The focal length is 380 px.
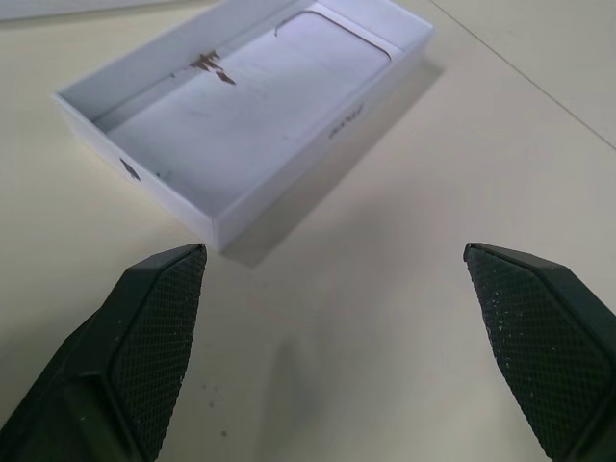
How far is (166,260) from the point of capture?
0.081 metres

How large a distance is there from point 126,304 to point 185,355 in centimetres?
2.4

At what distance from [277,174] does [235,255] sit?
4.3cm

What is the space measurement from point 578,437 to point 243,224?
143 millimetres

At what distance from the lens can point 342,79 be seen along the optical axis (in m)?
0.256

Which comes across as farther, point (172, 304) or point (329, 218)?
point (329, 218)

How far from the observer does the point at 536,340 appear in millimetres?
72

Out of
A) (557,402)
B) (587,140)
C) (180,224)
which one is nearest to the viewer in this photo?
(557,402)

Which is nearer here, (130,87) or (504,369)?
(504,369)

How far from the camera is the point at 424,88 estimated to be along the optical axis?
10.34 inches

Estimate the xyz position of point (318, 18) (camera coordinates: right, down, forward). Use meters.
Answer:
(0.011, -0.157, 0.279)

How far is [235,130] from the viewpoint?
0.710ft

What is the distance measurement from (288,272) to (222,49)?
0.158 m

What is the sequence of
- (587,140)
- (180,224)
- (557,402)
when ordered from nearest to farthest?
(557,402) → (180,224) → (587,140)

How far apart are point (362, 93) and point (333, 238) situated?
0.082 m

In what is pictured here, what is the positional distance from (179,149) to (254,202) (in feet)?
0.199

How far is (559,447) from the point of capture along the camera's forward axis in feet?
0.216

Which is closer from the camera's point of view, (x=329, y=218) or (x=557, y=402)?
(x=557, y=402)

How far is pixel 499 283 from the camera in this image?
0.285 feet

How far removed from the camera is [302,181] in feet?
0.680

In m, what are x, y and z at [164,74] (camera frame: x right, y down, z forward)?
(-0.080, -0.091, 0.219)

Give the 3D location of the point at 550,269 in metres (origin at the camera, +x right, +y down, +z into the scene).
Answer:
(0.049, 0.008, 0.074)

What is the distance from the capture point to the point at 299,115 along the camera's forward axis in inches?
9.14
